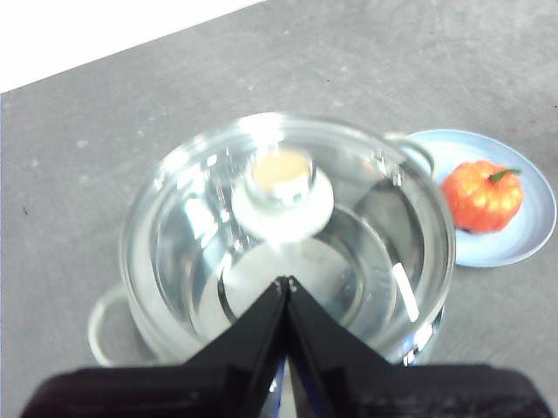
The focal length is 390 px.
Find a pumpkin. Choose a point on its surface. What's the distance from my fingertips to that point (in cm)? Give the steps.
Where the fingertips would meet: pixel (285, 289), depth ≈ 13.3 cm
Pumpkin: pixel (481, 193), depth ≈ 40.1 cm
Ahead = object depth − fingertip depth = 40.1 − 13.3 = 26.8 cm
Right of the fingertips ≈ 19.8 cm
Down from the fingertips ≈ -4.3 cm
Straight-line distance = √(ahead² + right² + down²) = √(26.8² + 19.8² + (-4.3)²) = 33.6 cm
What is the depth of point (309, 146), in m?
0.358
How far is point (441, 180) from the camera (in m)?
0.477
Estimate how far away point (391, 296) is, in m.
0.323
